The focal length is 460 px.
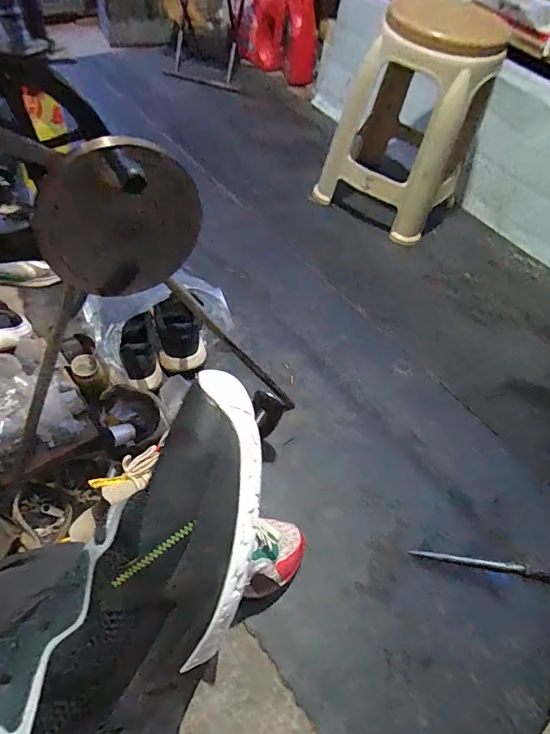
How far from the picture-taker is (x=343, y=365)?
949mm

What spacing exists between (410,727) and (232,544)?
0.618 metres

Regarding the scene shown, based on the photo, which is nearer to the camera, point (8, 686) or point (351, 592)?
point (8, 686)

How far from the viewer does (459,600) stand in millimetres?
705

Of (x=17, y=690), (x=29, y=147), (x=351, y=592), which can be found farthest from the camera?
(x=351, y=592)

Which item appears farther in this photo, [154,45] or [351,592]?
[154,45]

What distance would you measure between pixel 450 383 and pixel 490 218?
57.9cm

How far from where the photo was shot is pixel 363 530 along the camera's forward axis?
29.70 inches

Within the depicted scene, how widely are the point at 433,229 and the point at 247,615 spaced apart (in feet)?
3.349

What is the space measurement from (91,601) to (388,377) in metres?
0.811

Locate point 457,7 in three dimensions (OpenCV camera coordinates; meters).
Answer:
(0.414, -0.808, 1.117)

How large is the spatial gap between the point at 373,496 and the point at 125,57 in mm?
1615

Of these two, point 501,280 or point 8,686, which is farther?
point 501,280

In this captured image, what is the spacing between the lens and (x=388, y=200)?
1.115 meters

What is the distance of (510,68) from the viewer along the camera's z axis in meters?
1.093

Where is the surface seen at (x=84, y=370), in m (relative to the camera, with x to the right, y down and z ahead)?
(-0.316, 0.008, 0.755)

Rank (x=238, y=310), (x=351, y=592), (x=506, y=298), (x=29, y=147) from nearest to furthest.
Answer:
(x=29, y=147) → (x=351, y=592) → (x=238, y=310) → (x=506, y=298)

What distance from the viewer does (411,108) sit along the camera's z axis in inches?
47.27

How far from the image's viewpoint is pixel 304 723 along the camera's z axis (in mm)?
586

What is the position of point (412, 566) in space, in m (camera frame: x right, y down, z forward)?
(0.223, 0.327, 0.724)

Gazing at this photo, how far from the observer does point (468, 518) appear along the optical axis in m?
0.771

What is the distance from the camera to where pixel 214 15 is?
5.136 ft

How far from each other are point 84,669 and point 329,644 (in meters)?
0.563
